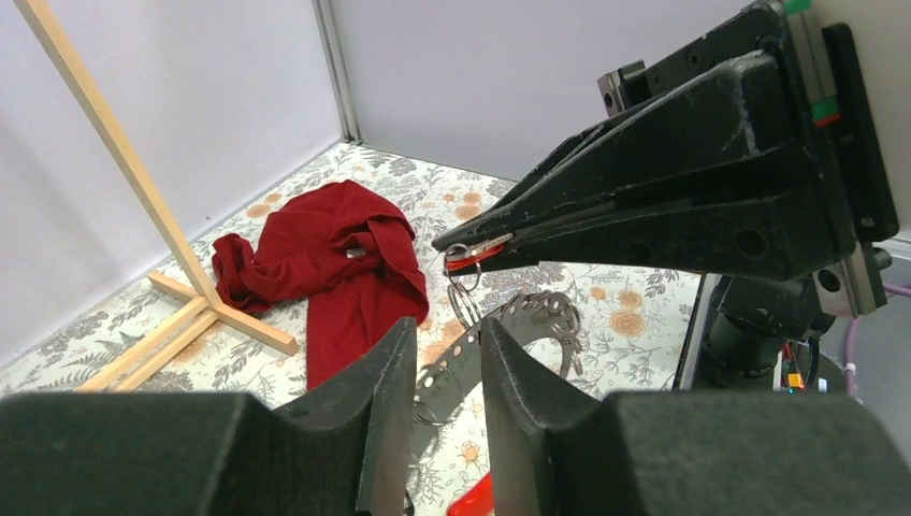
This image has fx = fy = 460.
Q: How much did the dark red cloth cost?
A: The photo can't tell me what the cloth cost.
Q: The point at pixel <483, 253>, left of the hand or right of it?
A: right
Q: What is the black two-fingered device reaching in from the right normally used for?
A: Gripping and picking up objects.
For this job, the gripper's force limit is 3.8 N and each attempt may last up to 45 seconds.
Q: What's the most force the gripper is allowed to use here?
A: The gripper may use at most 3.8 N.
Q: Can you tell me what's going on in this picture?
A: A black robot gripper holds a small item with metal rings above a floral-patterned table, where a dark red cloth, a wooden frame and a grey strap-like piece with metal rings are lying.
